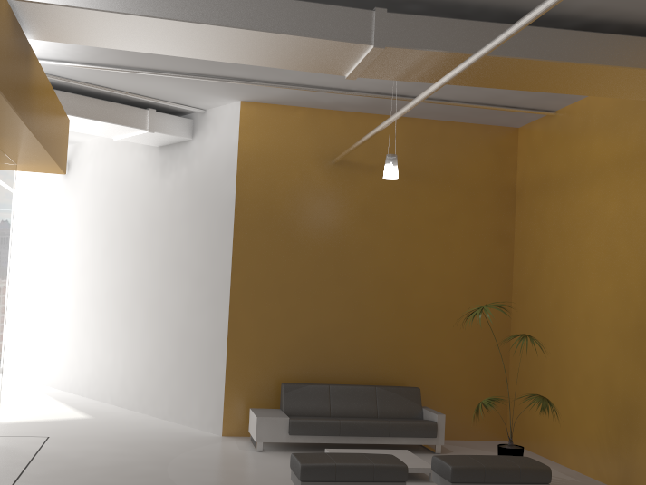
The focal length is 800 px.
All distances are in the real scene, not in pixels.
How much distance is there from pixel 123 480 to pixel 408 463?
3.00 m

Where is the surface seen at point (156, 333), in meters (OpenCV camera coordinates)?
(-2.51, 1.37, 12.07)

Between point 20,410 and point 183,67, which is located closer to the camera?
point 183,67

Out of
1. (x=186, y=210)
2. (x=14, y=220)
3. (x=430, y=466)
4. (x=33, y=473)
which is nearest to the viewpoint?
(x=33, y=473)

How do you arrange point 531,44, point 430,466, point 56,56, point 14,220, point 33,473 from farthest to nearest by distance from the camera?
point 14,220
point 56,56
point 430,466
point 33,473
point 531,44

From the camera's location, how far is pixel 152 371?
1206 cm

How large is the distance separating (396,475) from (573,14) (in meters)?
4.41

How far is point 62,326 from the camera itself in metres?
14.6

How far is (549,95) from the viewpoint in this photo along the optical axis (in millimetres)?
9871

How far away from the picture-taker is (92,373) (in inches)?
533

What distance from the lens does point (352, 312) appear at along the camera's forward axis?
36.2ft

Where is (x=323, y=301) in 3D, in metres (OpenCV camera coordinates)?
(0.00, 0.81, 10.97)

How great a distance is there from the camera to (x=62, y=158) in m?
9.74

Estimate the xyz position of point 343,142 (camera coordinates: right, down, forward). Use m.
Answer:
(0.29, -1.38, 11.16)

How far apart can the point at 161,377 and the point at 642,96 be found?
7566 mm

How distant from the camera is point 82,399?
13411mm

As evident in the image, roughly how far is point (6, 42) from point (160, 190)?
6293 mm

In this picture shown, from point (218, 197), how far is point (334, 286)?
2.02 metres

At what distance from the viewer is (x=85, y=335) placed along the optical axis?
45.4 ft

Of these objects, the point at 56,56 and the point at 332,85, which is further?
the point at 332,85

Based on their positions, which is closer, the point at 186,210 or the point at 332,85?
the point at 332,85

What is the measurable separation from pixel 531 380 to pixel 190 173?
5596 mm

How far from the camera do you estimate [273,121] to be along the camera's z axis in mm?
10981
